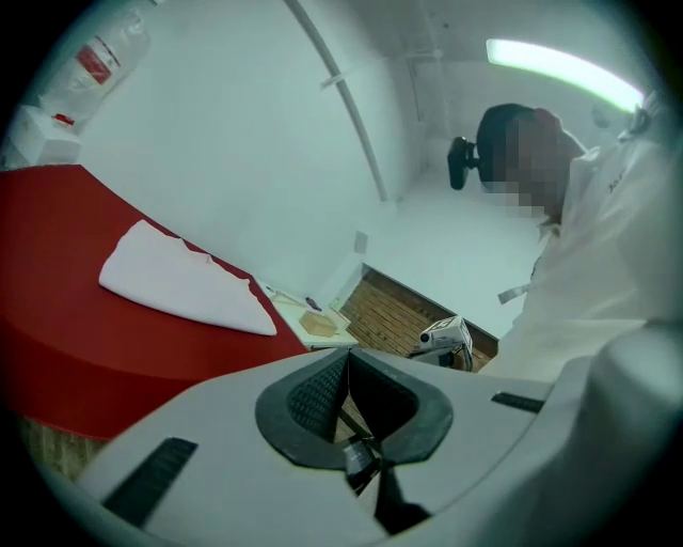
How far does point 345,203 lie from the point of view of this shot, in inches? 53 in.
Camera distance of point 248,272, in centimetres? 99 cm.
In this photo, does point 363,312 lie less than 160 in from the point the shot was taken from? Yep.
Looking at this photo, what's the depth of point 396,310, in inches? 60 in.
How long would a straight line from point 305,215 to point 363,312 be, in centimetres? 110 cm.
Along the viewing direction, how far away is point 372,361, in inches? 4 in.
